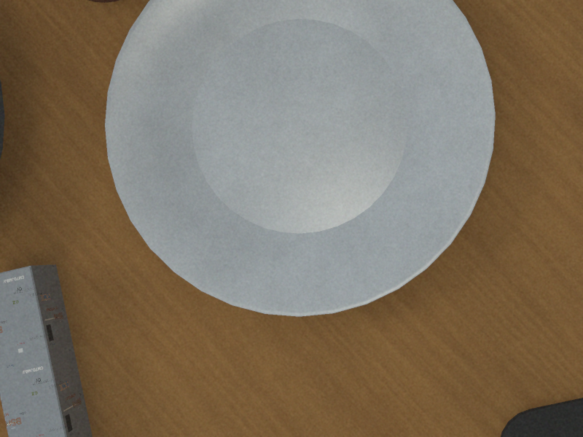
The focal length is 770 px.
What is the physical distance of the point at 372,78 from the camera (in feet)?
1.66

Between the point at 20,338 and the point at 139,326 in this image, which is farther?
the point at 139,326

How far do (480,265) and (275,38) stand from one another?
201 mm

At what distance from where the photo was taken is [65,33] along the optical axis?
527 millimetres

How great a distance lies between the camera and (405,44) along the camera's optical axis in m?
0.50

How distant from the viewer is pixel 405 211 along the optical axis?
0.49 m

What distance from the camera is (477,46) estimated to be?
481 millimetres

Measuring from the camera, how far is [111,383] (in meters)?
0.51

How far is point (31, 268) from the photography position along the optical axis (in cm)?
47.9

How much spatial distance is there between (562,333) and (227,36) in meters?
0.29

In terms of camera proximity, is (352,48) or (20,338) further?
(352,48)

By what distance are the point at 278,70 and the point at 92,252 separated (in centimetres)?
17.4

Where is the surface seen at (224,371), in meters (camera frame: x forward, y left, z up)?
(0.509, 0.045, -0.101)

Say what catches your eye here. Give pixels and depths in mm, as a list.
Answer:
- plate (299, 144): 508 mm

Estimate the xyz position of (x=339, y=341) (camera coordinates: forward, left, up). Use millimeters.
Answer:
(504, -31, -80)

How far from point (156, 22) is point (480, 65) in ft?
0.69

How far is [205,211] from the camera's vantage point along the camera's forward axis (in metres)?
0.51
